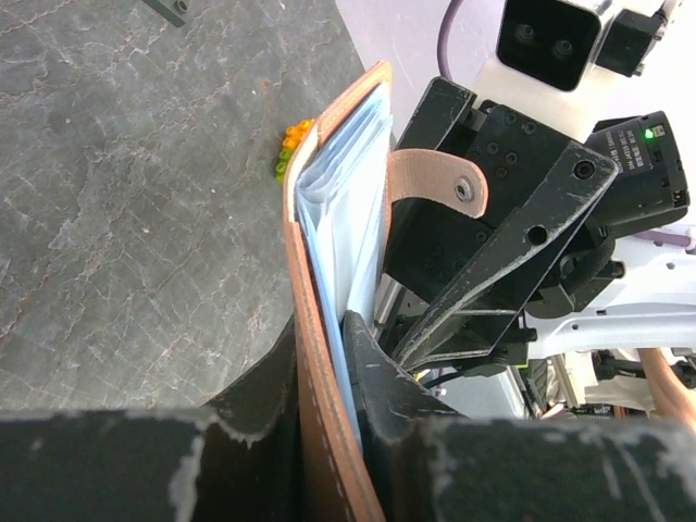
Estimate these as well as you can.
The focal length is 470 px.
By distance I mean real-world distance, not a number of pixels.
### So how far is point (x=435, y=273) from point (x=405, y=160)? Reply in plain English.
The actual distance between point (x=435, y=273) and point (x=405, y=160) is close to 0.060 metres.

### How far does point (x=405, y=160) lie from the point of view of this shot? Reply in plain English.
In camera coordinates, point (x=405, y=160) has a depth of 0.209 metres.

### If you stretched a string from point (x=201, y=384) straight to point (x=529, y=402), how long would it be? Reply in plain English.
Point (x=529, y=402) lies at a distance from point (x=201, y=384) of about 0.888 metres.

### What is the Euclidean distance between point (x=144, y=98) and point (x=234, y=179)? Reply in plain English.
The direct distance between point (x=144, y=98) and point (x=234, y=179) works out to 0.089 metres.

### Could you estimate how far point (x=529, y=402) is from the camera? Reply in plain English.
The scene depth at point (x=529, y=402) is 1.014 metres.

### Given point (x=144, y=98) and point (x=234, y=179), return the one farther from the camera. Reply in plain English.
Between point (x=144, y=98) and point (x=234, y=179), the one lying at greater depth is point (x=234, y=179).

